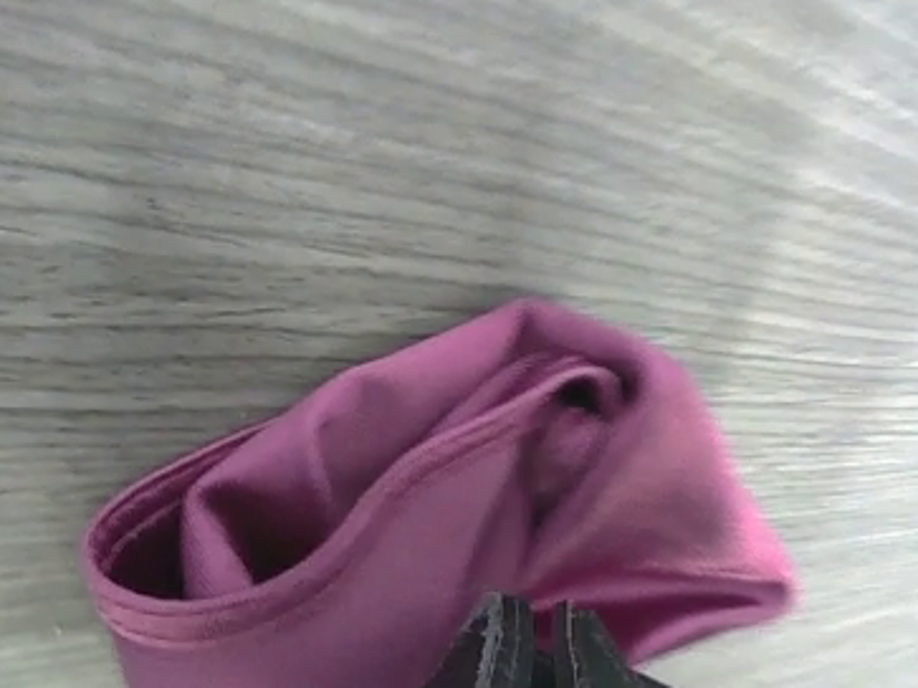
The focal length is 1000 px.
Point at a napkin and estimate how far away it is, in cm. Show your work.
Location: (433, 517)
Endpoints: (114, 639), (720, 433)
Apparent span = √((720 − 114)² + (639 − 433)²) = 640 px
True span ≈ 9.6 cm
Depth = focal length × true span ÷ apparent span = 1000 × 9.6 ÷ 640 = 15.0 cm
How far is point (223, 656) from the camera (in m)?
0.138
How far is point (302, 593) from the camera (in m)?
0.137
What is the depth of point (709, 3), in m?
0.158
